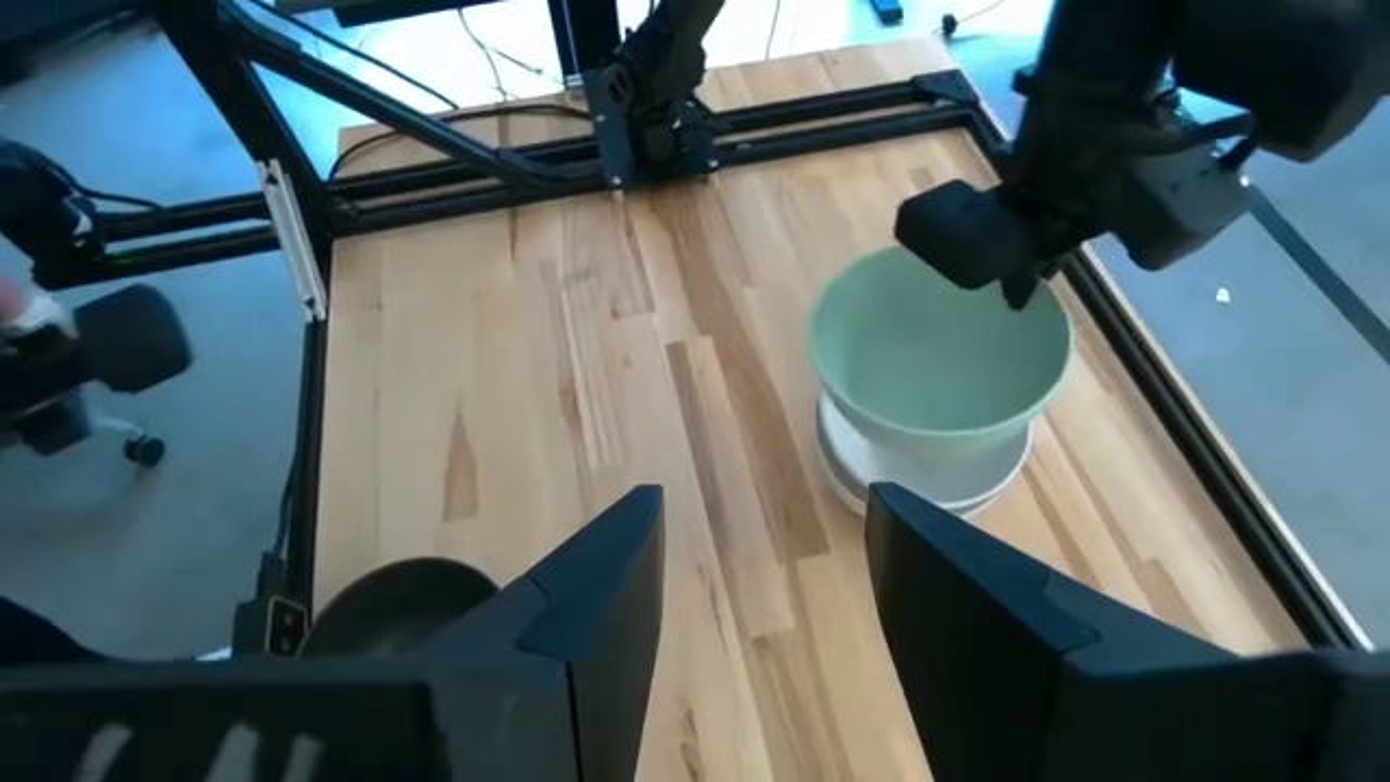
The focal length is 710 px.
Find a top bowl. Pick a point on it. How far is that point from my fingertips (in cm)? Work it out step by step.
Where the fingertips would meet: pixel (775, 512), depth ≈ 10.9 cm
Top bowl: pixel (939, 366), depth ≈ 48.8 cm
Forward = object depth - fingertip depth = 48.8 - 10.9 = 37.9 cm
Right of the fingertips ≈ 15.0 cm
Down from the fingertips ≈ -3.6 cm
Total distance = √(forward² + right² + down²) = √(37.9² + 15.0² + (-3.6)²) = 40.9 cm
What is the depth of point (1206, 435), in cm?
61.4
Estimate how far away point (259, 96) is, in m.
0.63
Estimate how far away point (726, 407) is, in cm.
64.9
